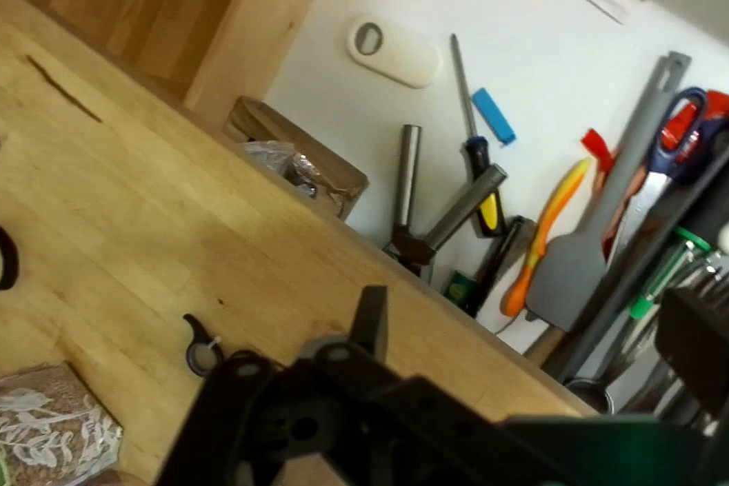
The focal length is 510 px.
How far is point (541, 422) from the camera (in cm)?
9.6
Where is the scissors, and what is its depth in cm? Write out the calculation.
Location: (661, 174)
Endpoints: (614, 258), (699, 87)
Size in pixels = sqrt((699 - 614)^2 + (258 - 87)^2) = 191 px
Actual size ≈ 16.0 cm
Depth = focal length * actual size / size in pixels = 510 * 16.0 / 191 = 42.7 cm
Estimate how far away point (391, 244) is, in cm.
51.1
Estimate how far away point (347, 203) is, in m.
0.51
